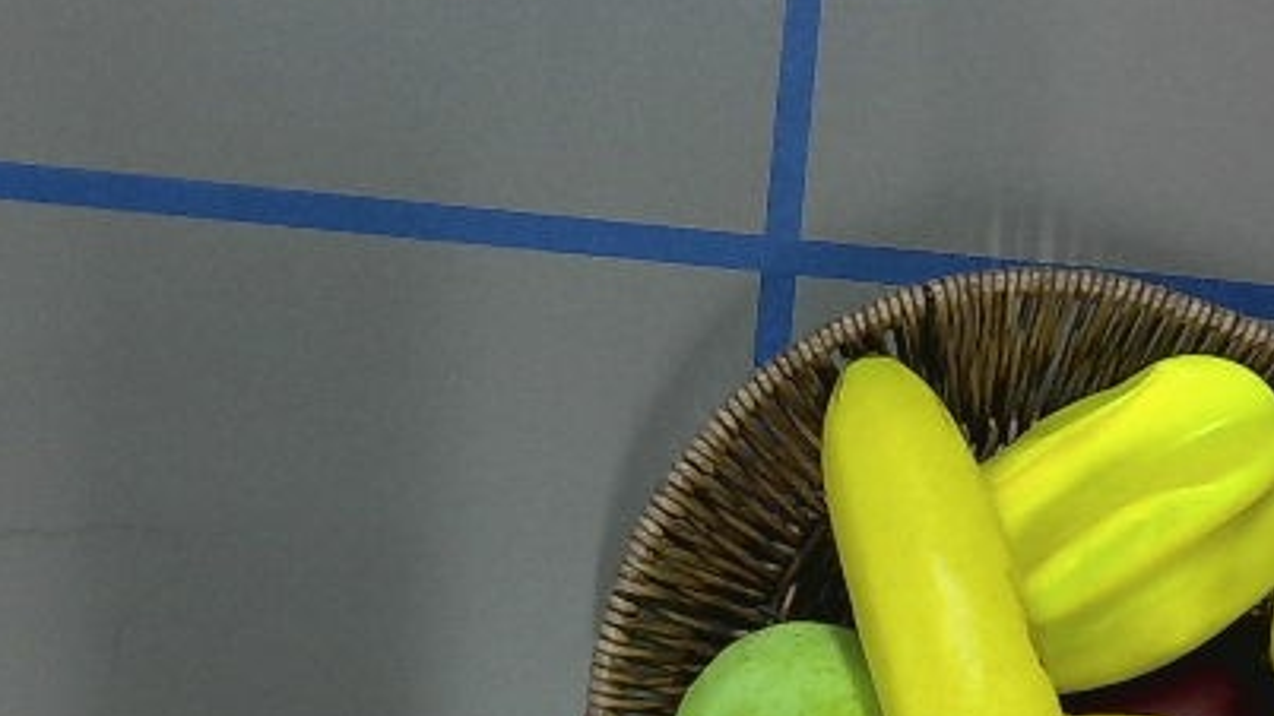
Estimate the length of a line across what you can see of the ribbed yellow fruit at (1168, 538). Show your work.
Actual span ≈ 6.4 cm
Opposite edges: (1096, 393), (1215, 631)
Apparent span = √((1215 − 1096)² + (631 − 393)²) = 266 px
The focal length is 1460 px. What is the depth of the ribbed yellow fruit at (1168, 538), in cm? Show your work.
Distance from the camera = focal length × actual span ÷ apparent span = 1460 × 6.4 ÷ 266 = 35.1 cm
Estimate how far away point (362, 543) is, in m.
0.40
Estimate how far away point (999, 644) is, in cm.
30.9
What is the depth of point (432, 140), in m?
0.40
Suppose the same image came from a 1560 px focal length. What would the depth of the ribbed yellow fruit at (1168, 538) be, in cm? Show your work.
Distance from the camera = focal length × actual span ÷ apparent span = 1560 × 6.4 ÷ 266 = 37.5 cm
